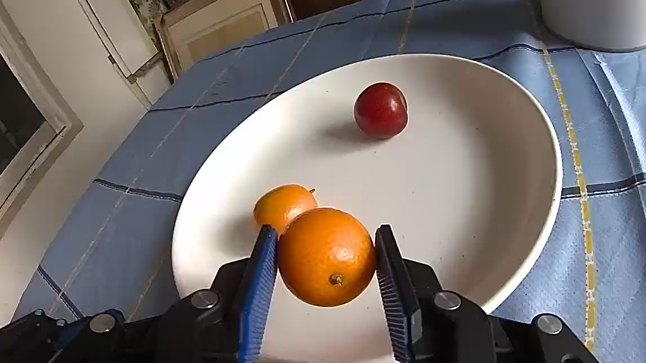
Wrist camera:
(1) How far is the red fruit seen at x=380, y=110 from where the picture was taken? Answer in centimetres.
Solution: 24.2 centimetres
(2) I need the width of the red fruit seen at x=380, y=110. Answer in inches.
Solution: 1.5 inches
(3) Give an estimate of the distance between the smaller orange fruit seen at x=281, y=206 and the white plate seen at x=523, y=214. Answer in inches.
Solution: 5.3 inches
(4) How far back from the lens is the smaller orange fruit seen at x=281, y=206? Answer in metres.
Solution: 0.204 metres
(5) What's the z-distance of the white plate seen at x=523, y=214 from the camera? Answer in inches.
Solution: 6.0 inches
